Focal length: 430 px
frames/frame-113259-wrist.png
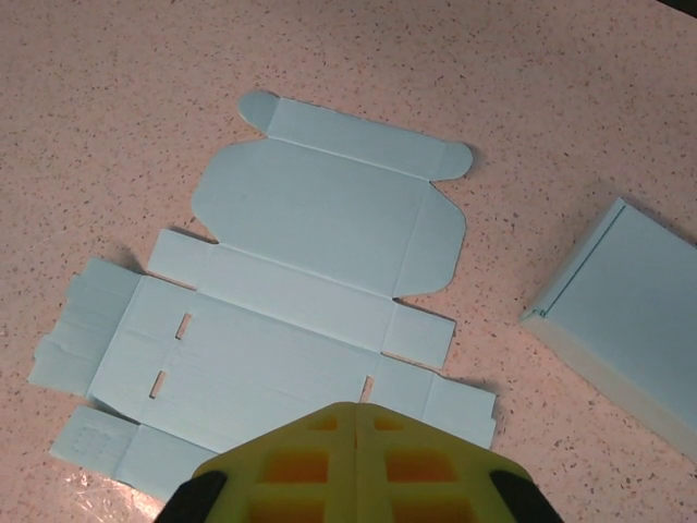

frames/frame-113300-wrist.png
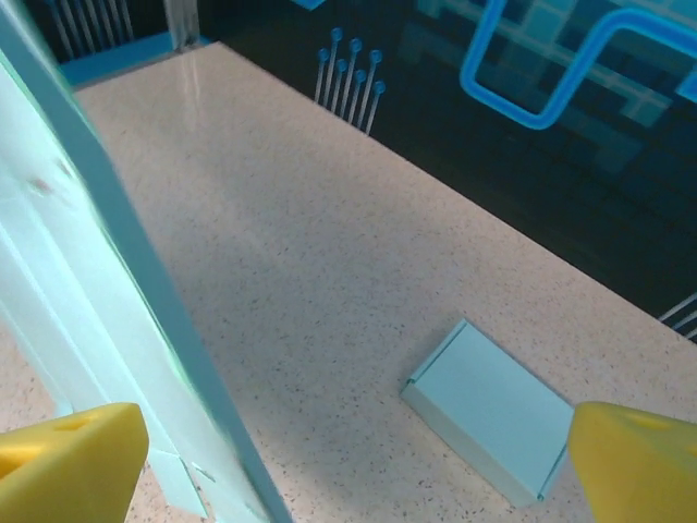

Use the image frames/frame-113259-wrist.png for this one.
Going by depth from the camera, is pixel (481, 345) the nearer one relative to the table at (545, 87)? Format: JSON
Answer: {"answer": true}
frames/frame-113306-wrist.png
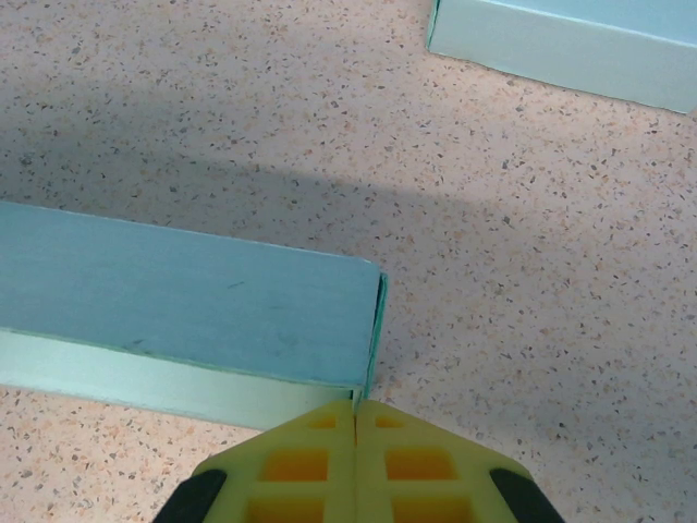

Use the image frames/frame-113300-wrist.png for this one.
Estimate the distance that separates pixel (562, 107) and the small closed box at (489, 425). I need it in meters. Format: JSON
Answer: {"answer_m": 0.368}
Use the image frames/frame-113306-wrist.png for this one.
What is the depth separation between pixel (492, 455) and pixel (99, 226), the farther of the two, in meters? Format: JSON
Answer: {"answer_m": 0.037}
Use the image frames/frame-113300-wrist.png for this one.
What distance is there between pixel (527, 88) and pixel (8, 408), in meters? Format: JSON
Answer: {"answer_m": 0.631}
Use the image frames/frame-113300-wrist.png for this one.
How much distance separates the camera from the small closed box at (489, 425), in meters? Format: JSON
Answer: {"answer_m": 0.396}
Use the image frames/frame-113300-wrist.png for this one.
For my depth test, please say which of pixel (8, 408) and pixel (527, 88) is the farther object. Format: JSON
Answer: {"answer": "pixel (527, 88)"}
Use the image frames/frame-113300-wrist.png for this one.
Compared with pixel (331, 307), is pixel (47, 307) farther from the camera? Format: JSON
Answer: {"answer": false}
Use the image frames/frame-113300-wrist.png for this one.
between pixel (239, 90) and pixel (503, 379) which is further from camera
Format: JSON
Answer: {"answer": "pixel (239, 90)"}
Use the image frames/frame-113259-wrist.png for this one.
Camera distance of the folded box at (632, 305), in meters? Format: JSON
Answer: {"answer_m": 0.265}
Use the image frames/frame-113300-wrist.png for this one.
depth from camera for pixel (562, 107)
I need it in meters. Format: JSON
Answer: {"answer_m": 0.495}
